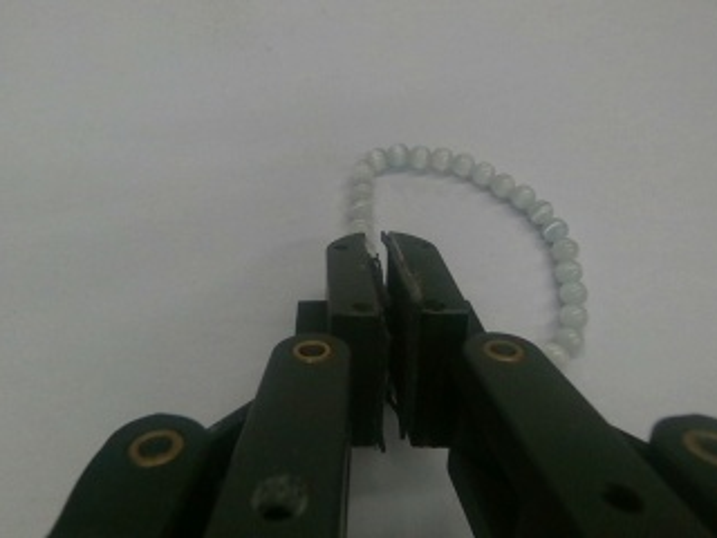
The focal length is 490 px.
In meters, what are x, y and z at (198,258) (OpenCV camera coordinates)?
(-0.040, -0.003, 0.118)

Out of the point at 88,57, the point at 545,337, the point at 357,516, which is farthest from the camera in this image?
the point at 88,57

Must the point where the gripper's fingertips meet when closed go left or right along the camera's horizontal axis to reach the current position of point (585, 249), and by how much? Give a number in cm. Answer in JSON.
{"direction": "right", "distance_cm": 5.5}

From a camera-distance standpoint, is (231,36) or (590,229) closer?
(590,229)

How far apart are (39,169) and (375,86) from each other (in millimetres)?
100

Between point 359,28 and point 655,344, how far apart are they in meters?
0.13

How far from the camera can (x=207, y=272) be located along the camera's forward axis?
0.384ft

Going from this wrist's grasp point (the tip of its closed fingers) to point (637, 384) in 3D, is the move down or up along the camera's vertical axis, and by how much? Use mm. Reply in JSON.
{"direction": "down", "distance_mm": 24}

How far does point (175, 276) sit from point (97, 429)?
0.04m

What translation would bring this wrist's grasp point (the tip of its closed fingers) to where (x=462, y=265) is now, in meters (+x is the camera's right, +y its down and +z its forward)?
(0.023, -0.003, 0.011)

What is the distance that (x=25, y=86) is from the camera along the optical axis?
0.465 ft

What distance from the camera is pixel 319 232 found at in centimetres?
12.4

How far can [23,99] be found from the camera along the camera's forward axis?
13.9 centimetres

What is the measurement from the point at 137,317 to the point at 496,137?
0.11 meters

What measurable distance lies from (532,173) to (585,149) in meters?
0.02

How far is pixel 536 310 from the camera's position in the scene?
0.12 meters

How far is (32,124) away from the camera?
0.14 m

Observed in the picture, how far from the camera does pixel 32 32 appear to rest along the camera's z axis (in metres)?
0.15

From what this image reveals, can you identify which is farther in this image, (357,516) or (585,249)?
(585,249)

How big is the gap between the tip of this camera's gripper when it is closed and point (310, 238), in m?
0.02

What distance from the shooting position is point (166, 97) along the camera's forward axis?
0.14m

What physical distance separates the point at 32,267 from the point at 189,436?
84 millimetres

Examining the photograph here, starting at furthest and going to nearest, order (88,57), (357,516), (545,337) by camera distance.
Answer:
(88,57) → (545,337) → (357,516)

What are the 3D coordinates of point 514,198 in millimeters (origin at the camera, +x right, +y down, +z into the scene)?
(41, -19, 133)

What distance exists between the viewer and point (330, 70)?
0.498ft

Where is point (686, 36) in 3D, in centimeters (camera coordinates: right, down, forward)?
(10.9, -7.8, 16.9)

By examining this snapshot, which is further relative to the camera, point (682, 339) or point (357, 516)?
point (682, 339)
